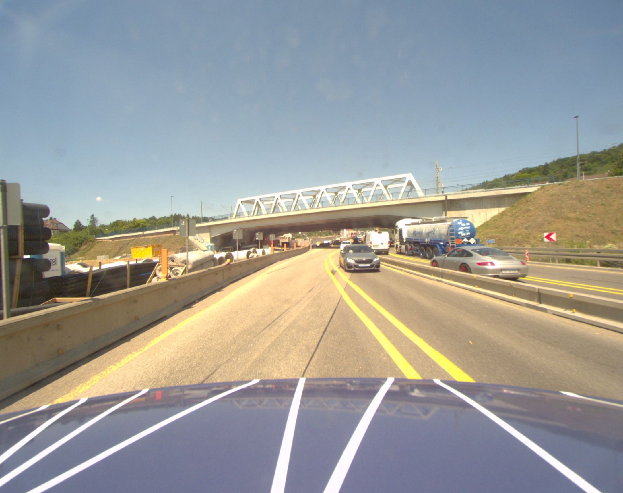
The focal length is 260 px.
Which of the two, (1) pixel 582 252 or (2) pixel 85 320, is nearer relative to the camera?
(2) pixel 85 320

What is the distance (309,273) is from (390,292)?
6.20 m

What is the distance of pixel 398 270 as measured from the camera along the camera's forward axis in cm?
1421

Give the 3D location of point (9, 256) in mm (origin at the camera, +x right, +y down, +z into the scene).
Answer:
(-6880, 232, 5691)

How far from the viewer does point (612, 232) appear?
23325 mm

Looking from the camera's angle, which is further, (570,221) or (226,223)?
(226,223)

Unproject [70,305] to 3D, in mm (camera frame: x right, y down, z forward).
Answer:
(-5719, 1399, 5957)

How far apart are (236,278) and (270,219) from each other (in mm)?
44424

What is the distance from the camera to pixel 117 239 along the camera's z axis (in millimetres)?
73228

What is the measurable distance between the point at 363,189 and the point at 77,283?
2790 inches

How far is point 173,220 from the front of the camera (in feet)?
215

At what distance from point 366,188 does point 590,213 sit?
1950 inches

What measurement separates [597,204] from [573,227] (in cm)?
543

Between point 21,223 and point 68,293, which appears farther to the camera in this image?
point 68,293

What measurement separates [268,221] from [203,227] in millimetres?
18964

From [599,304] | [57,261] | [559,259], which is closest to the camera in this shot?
[599,304]

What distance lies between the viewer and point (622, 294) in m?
7.96

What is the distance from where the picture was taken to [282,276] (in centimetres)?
1320

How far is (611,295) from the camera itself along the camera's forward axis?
7688 millimetres

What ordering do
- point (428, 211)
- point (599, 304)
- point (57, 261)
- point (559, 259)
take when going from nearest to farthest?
point (599, 304)
point (57, 261)
point (559, 259)
point (428, 211)

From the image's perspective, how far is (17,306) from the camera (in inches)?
235

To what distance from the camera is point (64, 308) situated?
5970mm

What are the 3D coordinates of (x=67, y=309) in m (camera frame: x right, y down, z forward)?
(-5.80, 1.49, 5.98)
